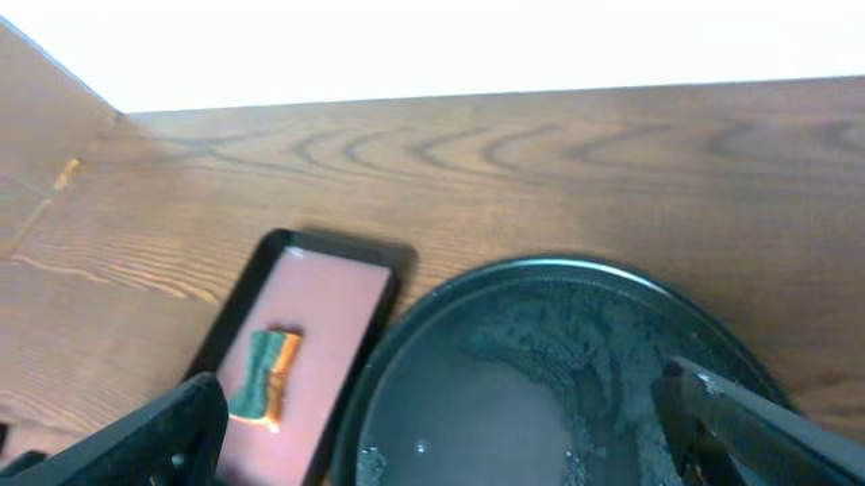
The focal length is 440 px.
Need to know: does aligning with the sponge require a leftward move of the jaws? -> Yep.
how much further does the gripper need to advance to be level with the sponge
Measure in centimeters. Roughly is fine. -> Roughly 25cm.
